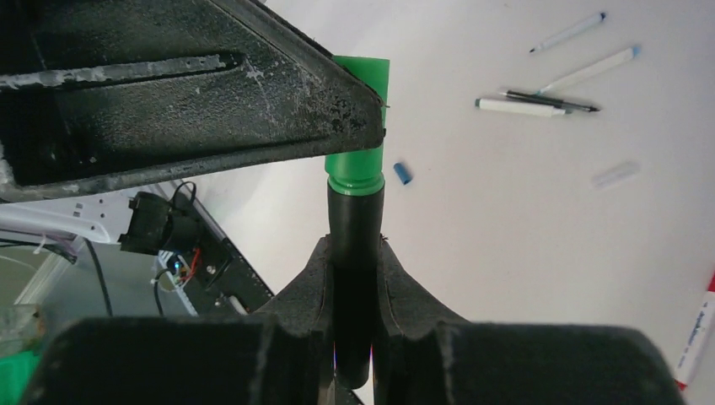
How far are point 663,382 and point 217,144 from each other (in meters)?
0.08

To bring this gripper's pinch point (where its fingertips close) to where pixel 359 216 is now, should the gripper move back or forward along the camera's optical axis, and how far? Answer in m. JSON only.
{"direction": "back", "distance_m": 0.050}

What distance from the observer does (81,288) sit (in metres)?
0.73

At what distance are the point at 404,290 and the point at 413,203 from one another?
0.39 meters

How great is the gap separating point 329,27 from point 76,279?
2.369ft

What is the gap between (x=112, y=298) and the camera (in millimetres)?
683

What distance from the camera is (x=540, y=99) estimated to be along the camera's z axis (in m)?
0.44

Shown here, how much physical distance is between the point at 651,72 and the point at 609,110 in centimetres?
5.8

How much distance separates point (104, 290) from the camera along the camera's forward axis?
0.68 meters

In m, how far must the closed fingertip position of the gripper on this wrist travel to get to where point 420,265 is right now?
0.32

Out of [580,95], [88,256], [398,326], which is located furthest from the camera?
[88,256]

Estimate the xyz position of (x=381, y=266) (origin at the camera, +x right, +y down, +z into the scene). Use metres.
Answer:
(0.006, 0.019, 0.109)

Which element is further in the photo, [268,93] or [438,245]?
[438,245]

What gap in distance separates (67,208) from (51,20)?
0.45 m

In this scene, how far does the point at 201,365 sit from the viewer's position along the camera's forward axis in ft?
0.10

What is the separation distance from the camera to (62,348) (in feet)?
0.11

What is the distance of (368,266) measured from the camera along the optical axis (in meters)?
0.11

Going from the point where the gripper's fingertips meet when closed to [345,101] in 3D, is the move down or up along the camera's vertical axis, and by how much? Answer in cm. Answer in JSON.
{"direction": "up", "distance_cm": 4.0}

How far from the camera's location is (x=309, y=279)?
98mm

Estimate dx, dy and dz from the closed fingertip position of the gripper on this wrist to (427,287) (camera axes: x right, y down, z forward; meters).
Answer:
(0.083, 0.086, 0.293)

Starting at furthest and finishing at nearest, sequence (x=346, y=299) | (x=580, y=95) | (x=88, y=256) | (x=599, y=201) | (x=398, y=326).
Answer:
(x=88, y=256) → (x=580, y=95) → (x=599, y=201) → (x=346, y=299) → (x=398, y=326)

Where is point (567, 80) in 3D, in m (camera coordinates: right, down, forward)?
(0.246, -0.145, 0.430)

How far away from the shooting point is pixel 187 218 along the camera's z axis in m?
0.61

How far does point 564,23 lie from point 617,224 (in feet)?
0.86

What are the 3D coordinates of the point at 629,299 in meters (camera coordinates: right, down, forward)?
(0.266, 0.096, 0.355)

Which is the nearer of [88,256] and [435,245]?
[435,245]
